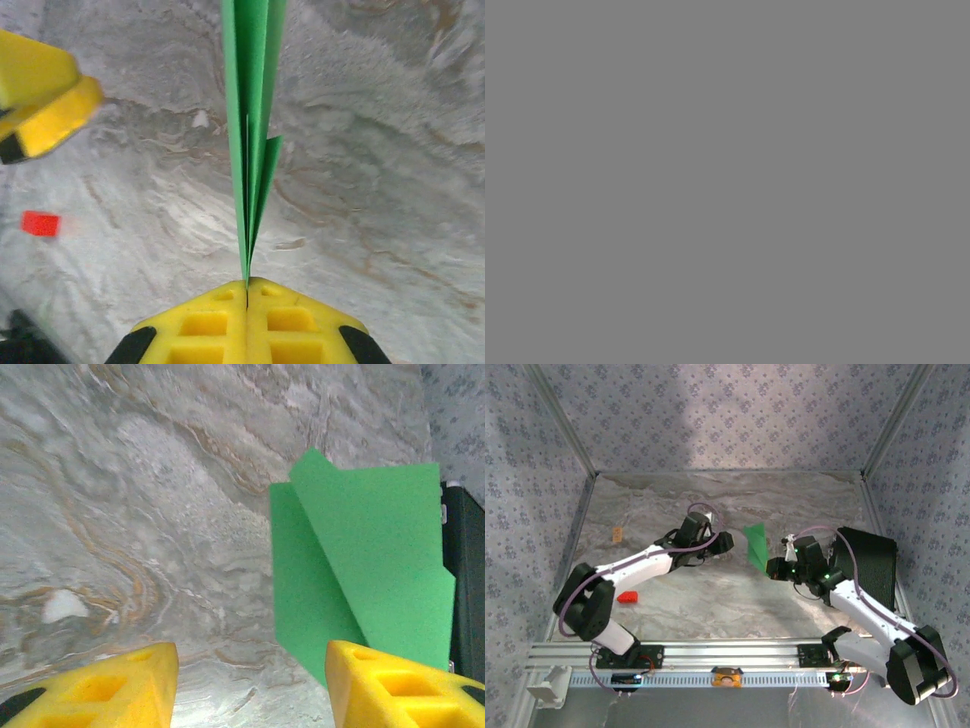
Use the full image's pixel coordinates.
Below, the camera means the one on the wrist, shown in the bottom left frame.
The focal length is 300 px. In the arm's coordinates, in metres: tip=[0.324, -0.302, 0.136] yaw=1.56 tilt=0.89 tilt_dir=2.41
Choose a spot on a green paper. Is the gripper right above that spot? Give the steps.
Green paper: at (365, 568)
Spot straight below the gripper: (131, 628)
Error right in the picture: about 0.086 m
Error up in the picture: about 0.034 m
Picture right, in the arm's axes = (cos(yaw), sin(yaw)) = (cos(1.56), sin(1.56)) = (0.011, 1.000)
Picture up, in the arm's axes = (-sin(yaw), cos(yaw)) = (-1.000, 0.011)
Move = error right * picture right + error up * picture up = 0.086 * (0.011, 1.000) + 0.034 * (-1.000, 0.011) = (-0.033, 0.086) m
Goal = tip + move = (0.324, -0.302) + (-0.033, 0.086) = (0.291, -0.216) m
Distance to move = sqrt((-0.033)^2 + 0.086^2) = 0.092 m
Lined up (within 0.02 m)? 0.092 >= 0.02, so no
